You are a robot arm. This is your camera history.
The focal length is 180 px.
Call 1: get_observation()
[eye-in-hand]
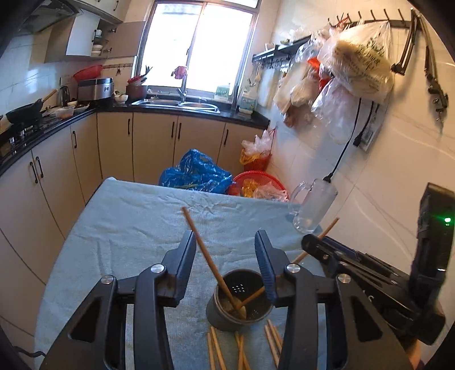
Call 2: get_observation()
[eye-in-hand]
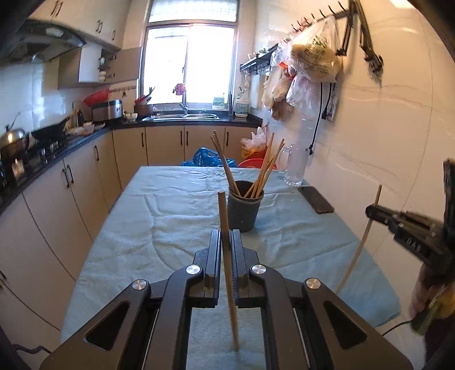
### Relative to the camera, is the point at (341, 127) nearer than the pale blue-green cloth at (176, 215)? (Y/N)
N

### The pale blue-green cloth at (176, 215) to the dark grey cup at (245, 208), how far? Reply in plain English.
Straight-line distance, the pale blue-green cloth at (176, 215) to the dark grey cup at (245, 208): 18.5 centimetres.

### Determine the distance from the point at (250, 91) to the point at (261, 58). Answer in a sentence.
distance from the point at (250, 91) to the point at (261, 58) is roughly 55.7 centimetres

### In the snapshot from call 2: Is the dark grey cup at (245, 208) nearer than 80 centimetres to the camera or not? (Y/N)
Y

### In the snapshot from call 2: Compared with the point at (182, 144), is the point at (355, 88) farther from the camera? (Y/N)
N

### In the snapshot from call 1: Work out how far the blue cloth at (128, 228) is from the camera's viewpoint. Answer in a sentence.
The depth of the blue cloth at (128, 228) is 35.0 centimetres.

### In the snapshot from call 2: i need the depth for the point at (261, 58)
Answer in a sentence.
The z-distance from the camera to the point at (261, 58) is 114.5 centimetres.

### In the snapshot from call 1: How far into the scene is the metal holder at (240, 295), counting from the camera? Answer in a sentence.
The camera sees the metal holder at (240, 295) at a depth of 22.4 centimetres.

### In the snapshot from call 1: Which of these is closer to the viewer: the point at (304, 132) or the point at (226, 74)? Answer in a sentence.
Looking at the point at (304, 132) and the point at (226, 74), the camera sits closer to the point at (304, 132).

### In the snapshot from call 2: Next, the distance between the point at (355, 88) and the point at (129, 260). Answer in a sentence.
The point at (129, 260) lies at a distance from the point at (355, 88) of about 92.0 centimetres.

